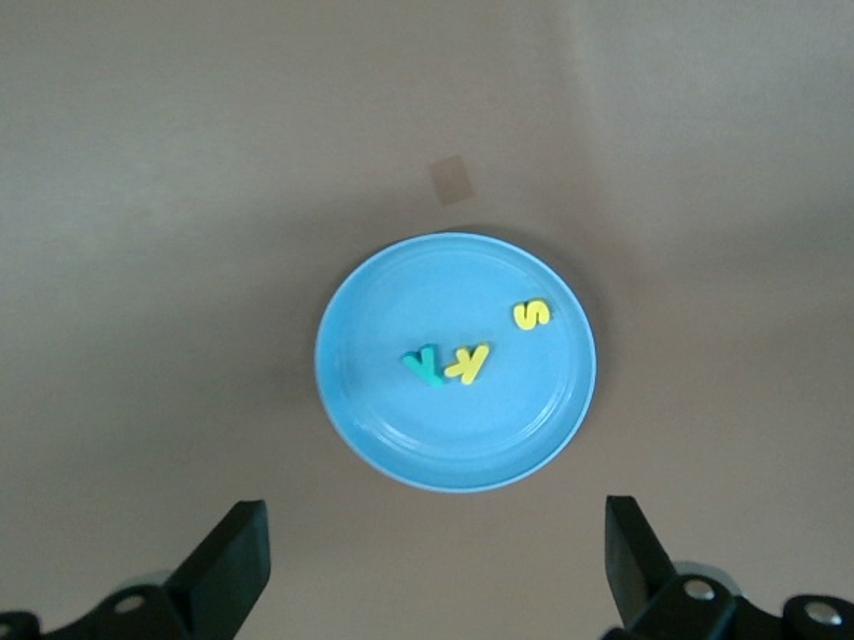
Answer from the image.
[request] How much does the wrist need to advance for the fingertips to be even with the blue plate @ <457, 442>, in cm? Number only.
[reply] 26.8
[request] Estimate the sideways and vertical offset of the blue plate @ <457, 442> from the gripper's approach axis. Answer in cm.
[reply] left: 0.5 / down: 7.6
